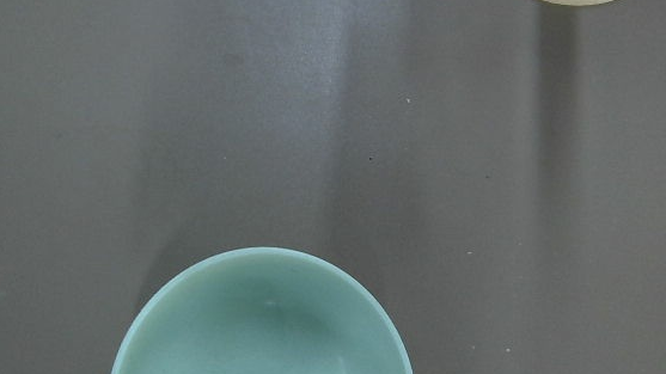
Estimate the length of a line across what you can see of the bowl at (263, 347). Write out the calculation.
Physical size ≈ 12.5 cm
Opposite edges: (121, 346), (402, 346)
Size in pixels = 402 − 121 = 281 px
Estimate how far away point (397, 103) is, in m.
0.336
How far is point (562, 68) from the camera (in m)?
0.346
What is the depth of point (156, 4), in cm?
34.7
